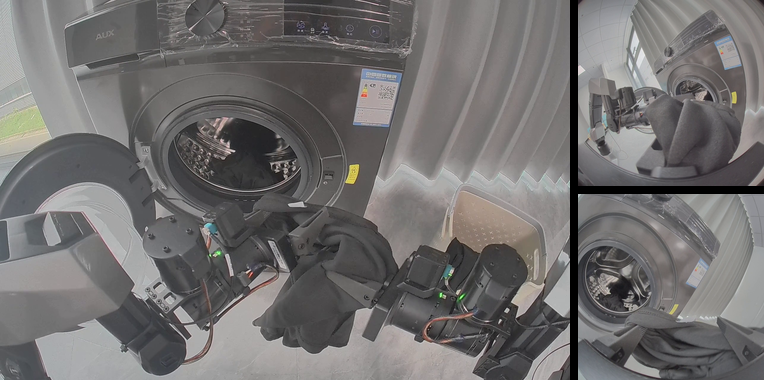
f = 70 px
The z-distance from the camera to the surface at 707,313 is 1409 mm.
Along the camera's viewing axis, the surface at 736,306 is 1622 mm out.
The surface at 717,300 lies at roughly 1339 mm from the camera.
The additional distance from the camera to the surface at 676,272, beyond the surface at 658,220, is 87 mm.
